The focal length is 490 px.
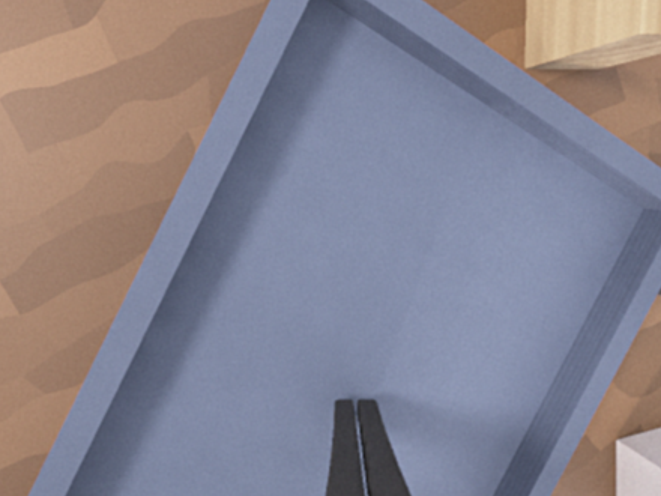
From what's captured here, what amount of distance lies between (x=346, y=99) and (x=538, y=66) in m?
0.061

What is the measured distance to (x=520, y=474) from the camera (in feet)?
0.538

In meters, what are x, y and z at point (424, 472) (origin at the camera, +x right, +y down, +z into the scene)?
(0.031, 0.074, 0.161)

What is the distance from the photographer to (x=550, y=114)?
0.138m

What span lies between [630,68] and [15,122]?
181 millimetres

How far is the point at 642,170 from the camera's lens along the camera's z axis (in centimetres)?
14.9

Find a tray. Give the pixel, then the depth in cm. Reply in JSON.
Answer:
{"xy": [371, 278], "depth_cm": 14.6}

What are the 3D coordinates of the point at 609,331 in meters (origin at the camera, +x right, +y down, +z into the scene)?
(0.089, 0.027, 0.158)

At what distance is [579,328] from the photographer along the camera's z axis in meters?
0.168

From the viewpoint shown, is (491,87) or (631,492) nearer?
(491,87)

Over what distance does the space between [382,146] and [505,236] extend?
0.050 m

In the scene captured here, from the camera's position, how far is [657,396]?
0.611 ft

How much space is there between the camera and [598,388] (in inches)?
6.22

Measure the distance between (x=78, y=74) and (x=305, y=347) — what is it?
0.094m

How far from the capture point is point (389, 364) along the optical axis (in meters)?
0.152

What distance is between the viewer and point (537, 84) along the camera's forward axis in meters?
0.136

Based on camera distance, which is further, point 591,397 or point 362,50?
point 591,397
